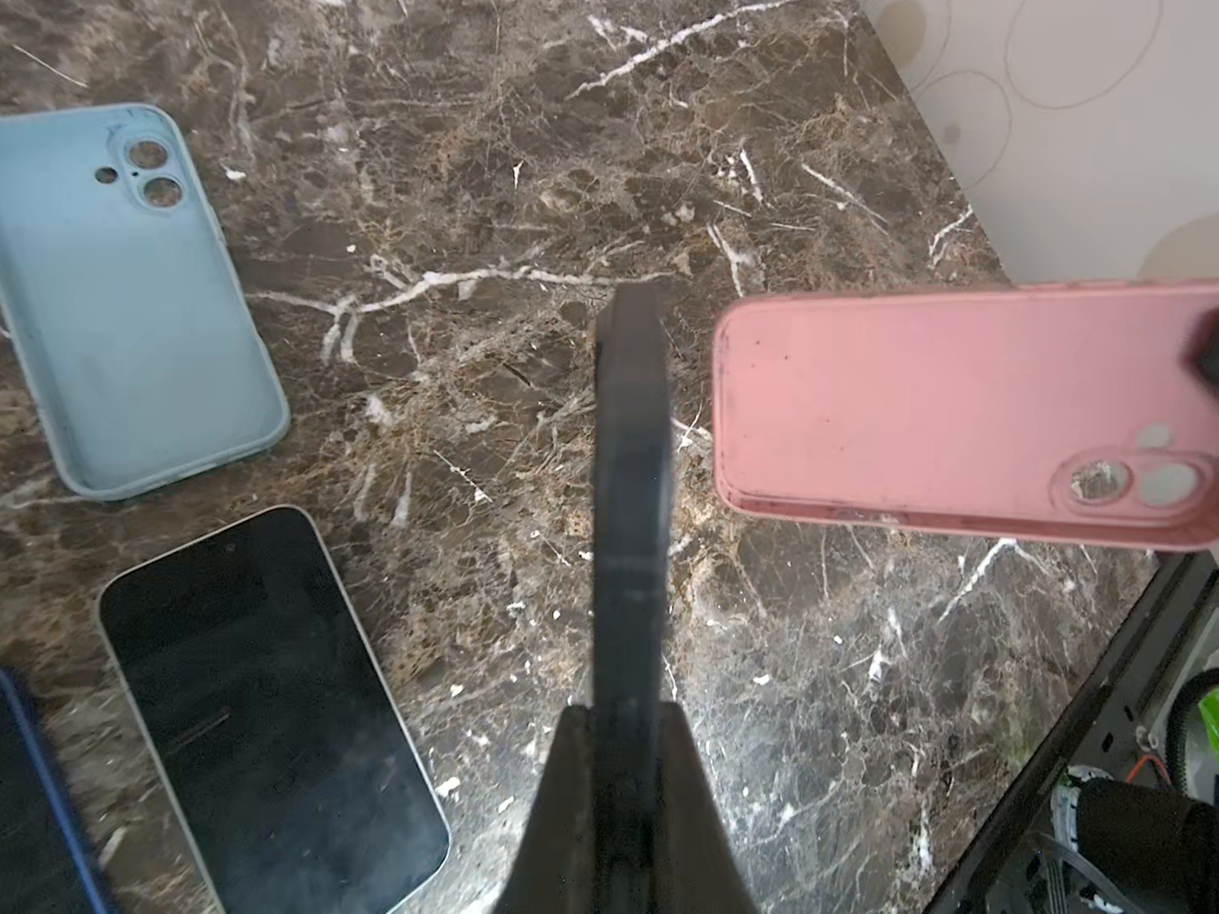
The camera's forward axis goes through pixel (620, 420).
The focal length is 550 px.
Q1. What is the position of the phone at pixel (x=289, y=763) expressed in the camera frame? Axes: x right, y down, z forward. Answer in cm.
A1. (-12.0, 11.6, 20.1)

